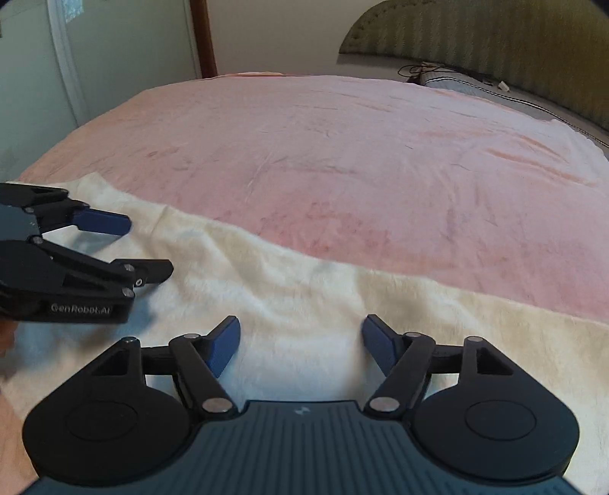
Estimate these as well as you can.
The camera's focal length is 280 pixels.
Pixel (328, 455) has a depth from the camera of 4.3 centimeters.
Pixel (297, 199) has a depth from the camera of 23.7 centimeters.
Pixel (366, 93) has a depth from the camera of 43.8 centimeters.
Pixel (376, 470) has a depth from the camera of 3.9 centimeters.
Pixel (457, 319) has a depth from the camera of 14.4 centimeters.
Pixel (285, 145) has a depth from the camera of 30.8 centimeters.
